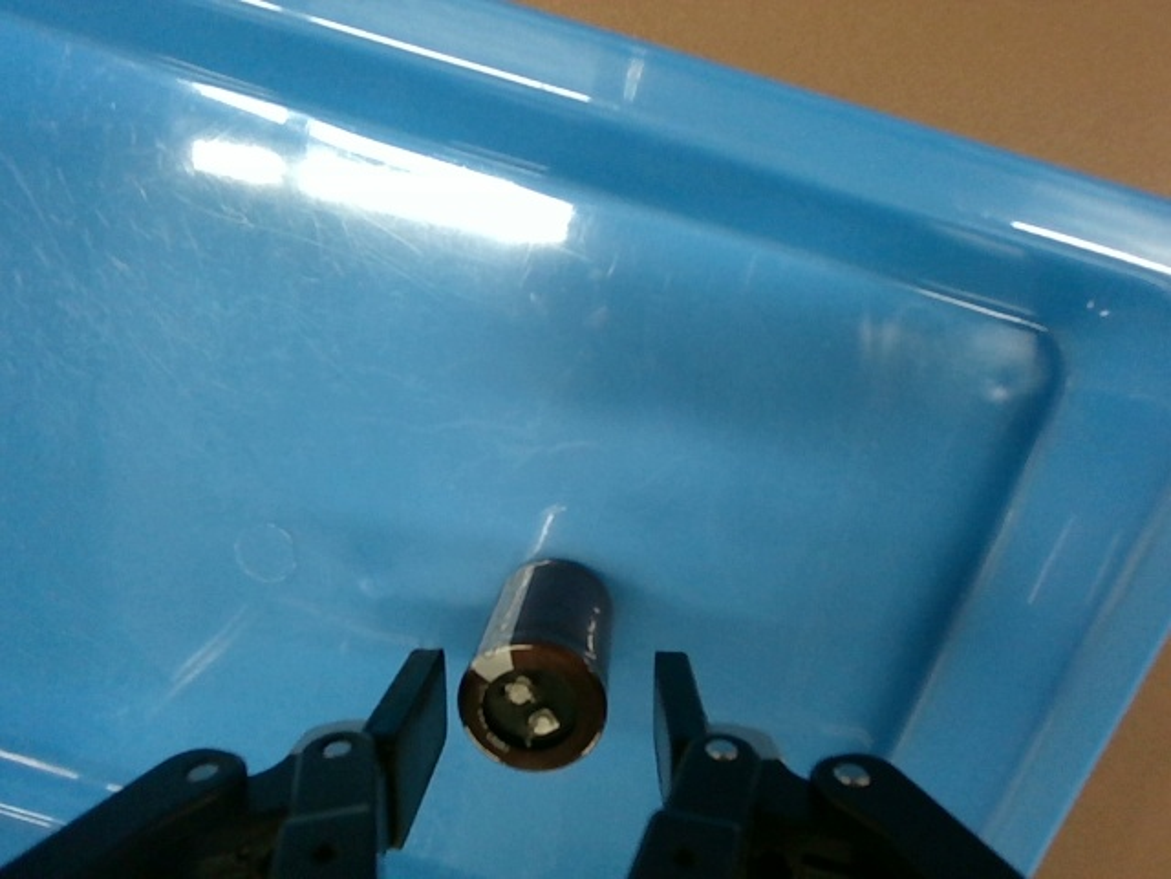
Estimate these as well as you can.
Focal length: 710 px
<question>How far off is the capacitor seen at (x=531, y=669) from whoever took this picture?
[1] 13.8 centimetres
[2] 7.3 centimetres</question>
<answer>[1] 13.8 centimetres</answer>
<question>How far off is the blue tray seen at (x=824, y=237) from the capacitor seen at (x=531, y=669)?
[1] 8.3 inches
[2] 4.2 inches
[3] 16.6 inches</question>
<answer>[2] 4.2 inches</answer>
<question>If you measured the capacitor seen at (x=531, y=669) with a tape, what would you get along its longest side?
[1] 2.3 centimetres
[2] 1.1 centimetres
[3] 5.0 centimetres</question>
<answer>[3] 5.0 centimetres</answer>
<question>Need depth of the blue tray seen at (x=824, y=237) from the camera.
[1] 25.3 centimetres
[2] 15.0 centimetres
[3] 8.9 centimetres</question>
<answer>[2] 15.0 centimetres</answer>
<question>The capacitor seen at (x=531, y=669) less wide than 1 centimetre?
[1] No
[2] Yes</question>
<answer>[1] No</answer>
